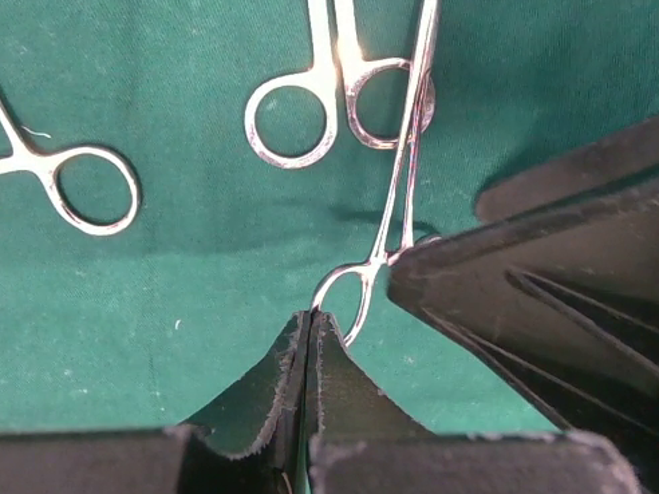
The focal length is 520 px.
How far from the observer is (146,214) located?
15.8 cm

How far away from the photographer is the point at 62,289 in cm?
16.7

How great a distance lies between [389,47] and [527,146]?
6.0cm

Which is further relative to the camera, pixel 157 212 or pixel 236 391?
pixel 157 212

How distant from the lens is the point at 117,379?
7.55 inches

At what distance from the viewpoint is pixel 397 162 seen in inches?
6.39

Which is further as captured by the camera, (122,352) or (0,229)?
(122,352)

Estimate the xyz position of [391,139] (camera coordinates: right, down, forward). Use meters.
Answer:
(0.019, -0.033, 0.159)

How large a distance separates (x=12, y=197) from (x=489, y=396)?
0.21m

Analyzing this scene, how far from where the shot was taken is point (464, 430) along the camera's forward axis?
9.96 inches

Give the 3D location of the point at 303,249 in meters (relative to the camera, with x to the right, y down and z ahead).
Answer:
(-0.009, 0.001, 0.176)

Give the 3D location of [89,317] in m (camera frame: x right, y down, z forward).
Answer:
(-0.079, 0.023, 0.175)

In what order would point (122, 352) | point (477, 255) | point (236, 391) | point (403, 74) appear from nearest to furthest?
point (236, 391), point (477, 255), point (403, 74), point (122, 352)

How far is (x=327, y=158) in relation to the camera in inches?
6.26

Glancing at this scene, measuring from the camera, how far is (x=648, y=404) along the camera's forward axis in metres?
0.10

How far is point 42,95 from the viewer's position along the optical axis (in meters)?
0.13

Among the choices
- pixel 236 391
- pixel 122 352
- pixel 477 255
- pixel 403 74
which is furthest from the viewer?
pixel 122 352

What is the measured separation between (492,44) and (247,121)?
7.4cm

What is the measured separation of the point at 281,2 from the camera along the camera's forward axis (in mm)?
132

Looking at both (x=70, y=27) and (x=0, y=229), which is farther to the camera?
(x=0, y=229)

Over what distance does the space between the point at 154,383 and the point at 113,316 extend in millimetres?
35

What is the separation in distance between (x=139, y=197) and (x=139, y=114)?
0.03m

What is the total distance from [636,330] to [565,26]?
0.10 meters
